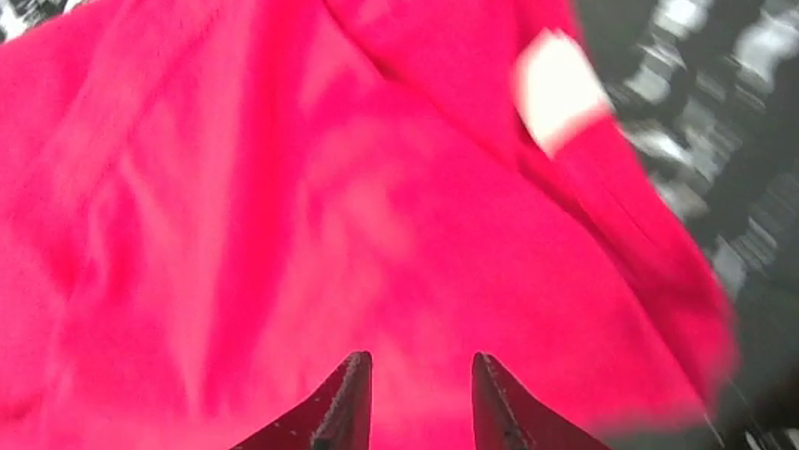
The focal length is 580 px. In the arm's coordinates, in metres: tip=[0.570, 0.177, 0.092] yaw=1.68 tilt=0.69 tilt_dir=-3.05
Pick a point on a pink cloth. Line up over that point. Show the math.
Pink cloth: at (261, 167)
Going straight down, the gripper lands at: (419, 306)
Error right in the picture ~ -0.056 m
Error up in the picture ~ 0.051 m
Picture right, in the arm's axes = (cos(yaw), sin(yaw)) = (cos(1.68), sin(1.68)) = (-0.109, 0.994)
Picture up, in the arm's axes = (-sin(yaw), cos(yaw)) = (-0.994, -0.109)
Move = error right * picture right + error up * picture up = -0.056 * (-0.109, 0.994) + 0.051 * (-0.994, -0.109) = (-0.045, -0.061) m
Goal = tip + move = (0.570, 0.177) + (-0.045, -0.061) = (0.525, 0.116) m
Length of the move = sqrt((-0.045)**2 + (-0.061)**2) = 0.076 m
Already lined up (within 0.02 m)? 0.076 >= 0.02, so no
